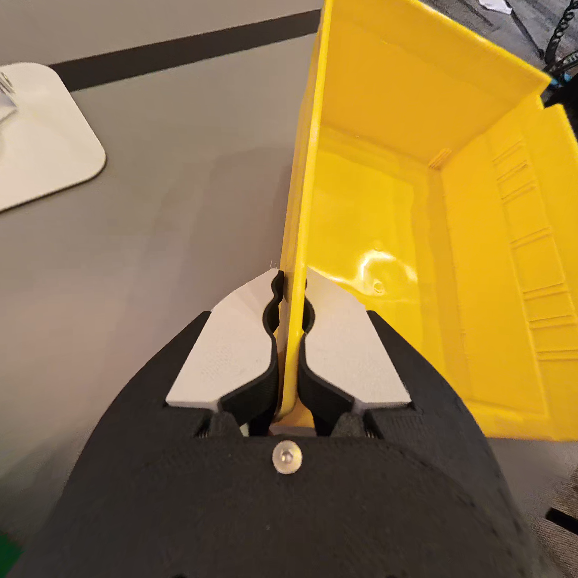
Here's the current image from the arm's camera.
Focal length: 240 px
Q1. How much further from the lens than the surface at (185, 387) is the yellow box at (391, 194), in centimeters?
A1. 19.2

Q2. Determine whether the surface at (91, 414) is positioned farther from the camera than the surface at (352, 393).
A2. yep

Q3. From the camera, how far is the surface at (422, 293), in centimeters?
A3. 23.1

